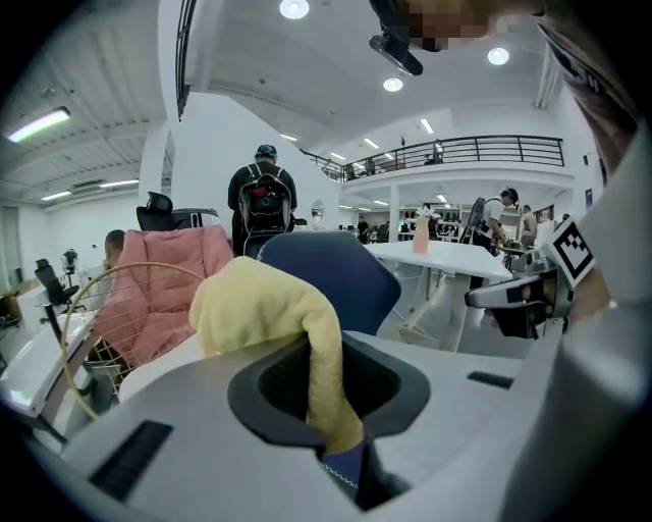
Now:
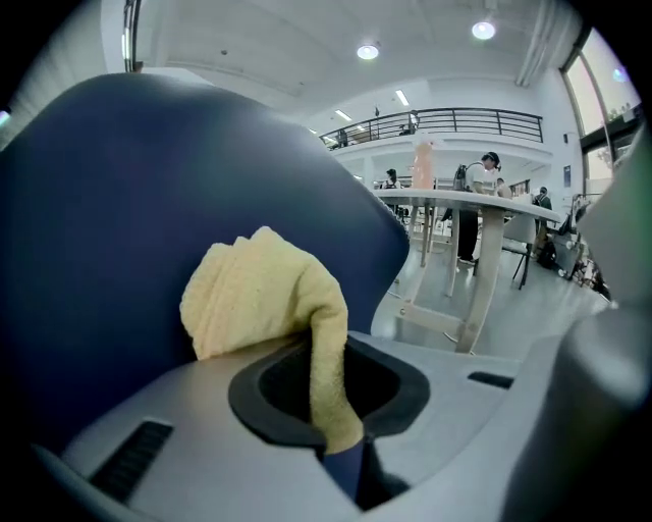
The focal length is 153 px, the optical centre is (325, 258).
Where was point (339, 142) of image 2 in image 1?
[367, 169]
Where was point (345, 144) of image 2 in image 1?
[373, 172]
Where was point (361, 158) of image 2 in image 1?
[387, 186]
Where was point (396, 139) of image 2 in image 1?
[421, 168]
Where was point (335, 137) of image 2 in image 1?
[363, 164]
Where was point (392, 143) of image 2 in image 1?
[417, 172]
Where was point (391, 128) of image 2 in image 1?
[416, 158]
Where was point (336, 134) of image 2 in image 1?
[364, 162]
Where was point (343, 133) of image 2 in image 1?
[371, 161]
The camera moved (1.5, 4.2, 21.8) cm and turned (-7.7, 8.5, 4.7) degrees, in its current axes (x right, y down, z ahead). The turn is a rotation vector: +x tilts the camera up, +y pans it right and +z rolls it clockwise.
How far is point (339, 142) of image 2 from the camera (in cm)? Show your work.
Match in image 1: (367, 169)
Lens distortion: too large to triangulate
Depth ~ 534.0 cm
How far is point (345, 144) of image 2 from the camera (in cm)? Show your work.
Match in image 1: (373, 172)
Lens distortion: too large to triangulate
Depth ~ 529.2 cm
